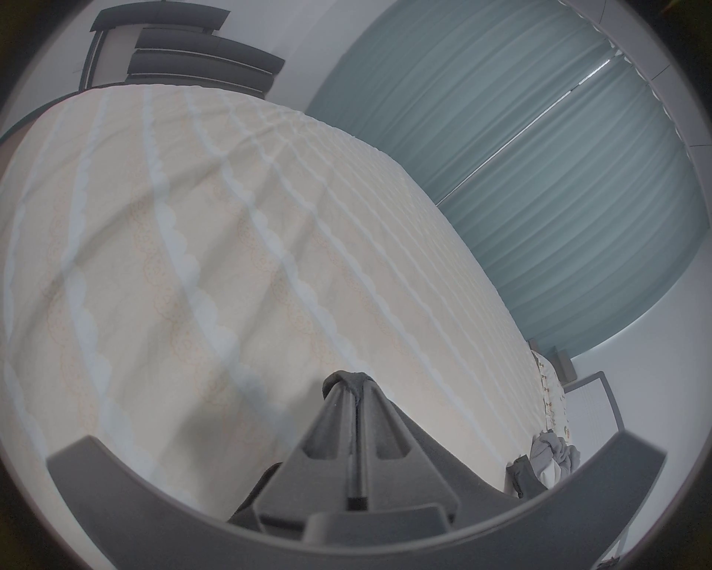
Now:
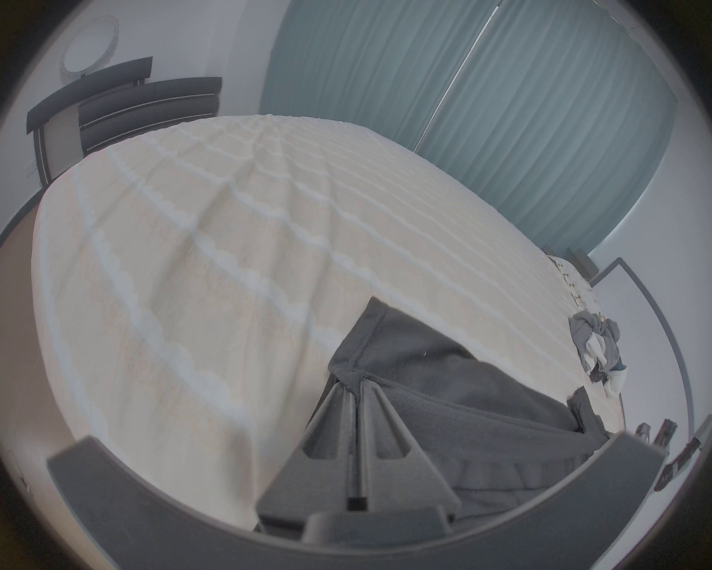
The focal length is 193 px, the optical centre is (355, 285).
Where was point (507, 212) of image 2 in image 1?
[508, 293]
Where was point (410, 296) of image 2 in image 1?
hidden
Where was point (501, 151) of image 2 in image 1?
[522, 232]
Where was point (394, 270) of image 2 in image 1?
hidden
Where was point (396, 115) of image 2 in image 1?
[434, 163]
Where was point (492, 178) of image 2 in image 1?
[505, 256]
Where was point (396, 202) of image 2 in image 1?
[392, 274]
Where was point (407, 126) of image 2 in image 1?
[440, 177]
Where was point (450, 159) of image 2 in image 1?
[470, 224]
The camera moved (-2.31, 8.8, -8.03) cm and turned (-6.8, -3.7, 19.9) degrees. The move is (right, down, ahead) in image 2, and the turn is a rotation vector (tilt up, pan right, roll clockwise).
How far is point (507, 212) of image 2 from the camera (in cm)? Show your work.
Same point in image 1: (508, 293)
Lens distortion: too large to triangulate
Depth ≈ 124.2 cm
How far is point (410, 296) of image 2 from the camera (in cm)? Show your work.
Same point in image 1: hidden, so can't triangulate
Depth ≈ 19.4 cm
